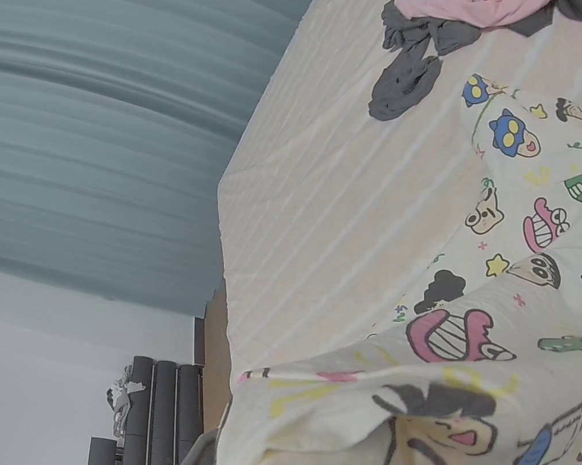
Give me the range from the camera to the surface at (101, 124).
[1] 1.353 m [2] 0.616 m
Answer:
[1]
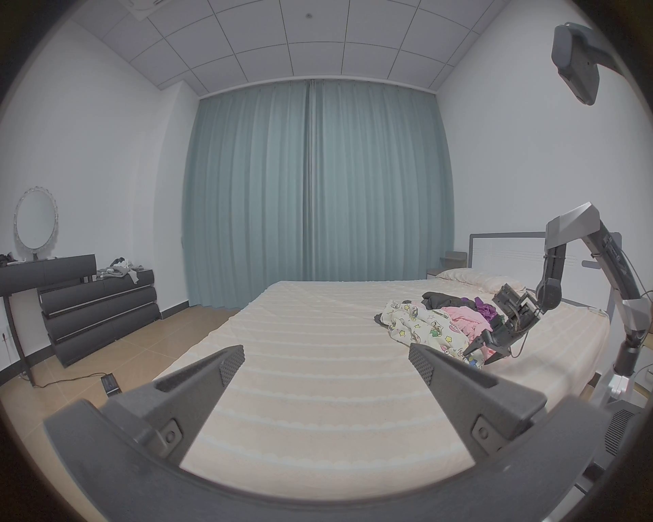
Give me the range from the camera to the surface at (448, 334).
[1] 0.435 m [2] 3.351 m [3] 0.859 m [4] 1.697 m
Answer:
[1]
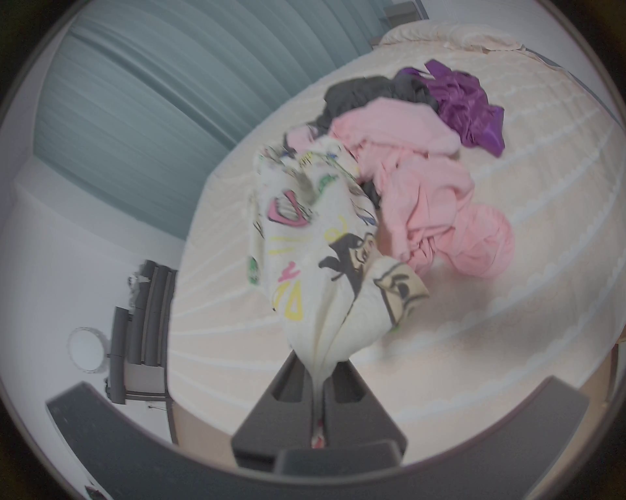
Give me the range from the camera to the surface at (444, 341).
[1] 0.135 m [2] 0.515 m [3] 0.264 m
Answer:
[1]
